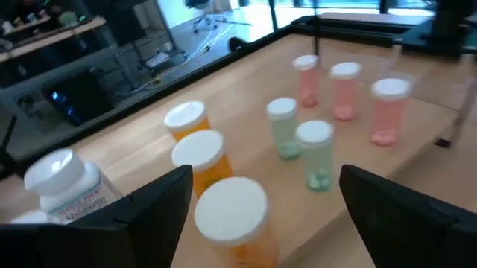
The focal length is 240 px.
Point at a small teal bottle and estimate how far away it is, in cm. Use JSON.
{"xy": [314, 130], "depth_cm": 18.5}
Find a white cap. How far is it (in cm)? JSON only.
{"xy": [232, 203], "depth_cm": 14.4}
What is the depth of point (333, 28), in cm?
57.7
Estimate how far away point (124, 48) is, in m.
3.21
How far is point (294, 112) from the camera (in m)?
0.22
